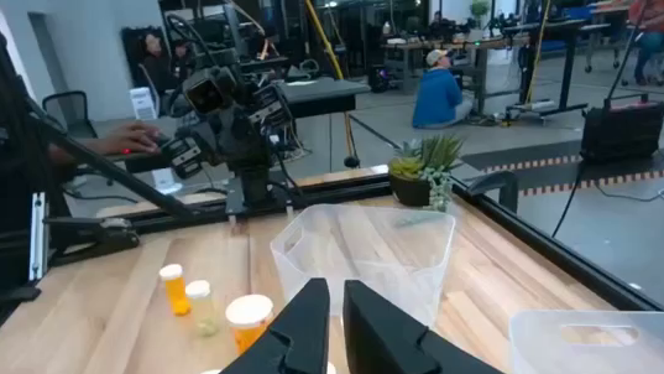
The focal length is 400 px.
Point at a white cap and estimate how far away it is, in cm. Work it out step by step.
Location: (250, 308)
Endpoints: (225, 311), (271, 311)
Size in the image = 271 - 225 = 46 px
Real size ≈ 4.3 cm
Depth = focal length × real size / size in the image = 400 × 4.3 / 46 = 37.4 cm
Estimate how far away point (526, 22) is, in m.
4.13
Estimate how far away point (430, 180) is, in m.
0.67
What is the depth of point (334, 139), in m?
3.92
